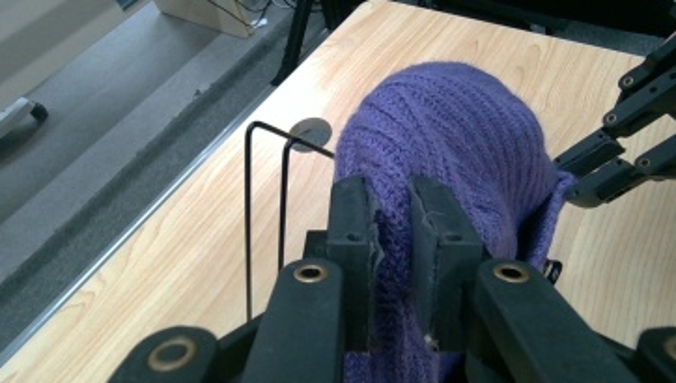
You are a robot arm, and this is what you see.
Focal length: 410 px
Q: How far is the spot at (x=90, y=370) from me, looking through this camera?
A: 13in.
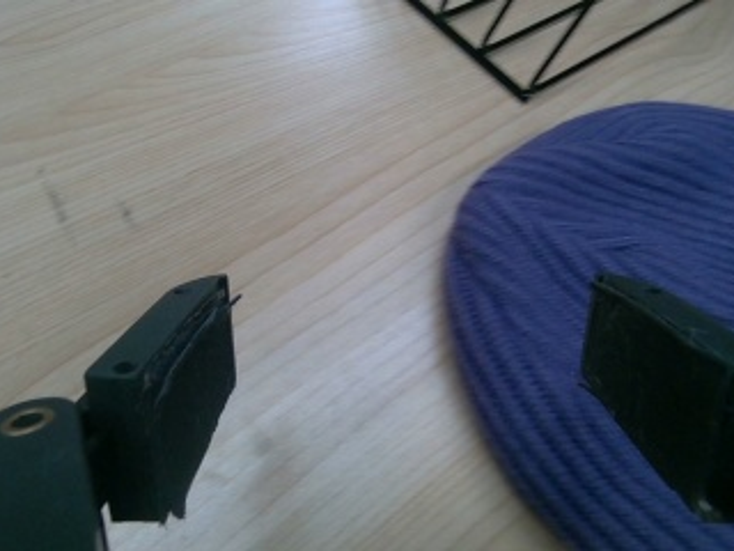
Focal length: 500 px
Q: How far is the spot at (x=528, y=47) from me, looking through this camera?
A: 10in.
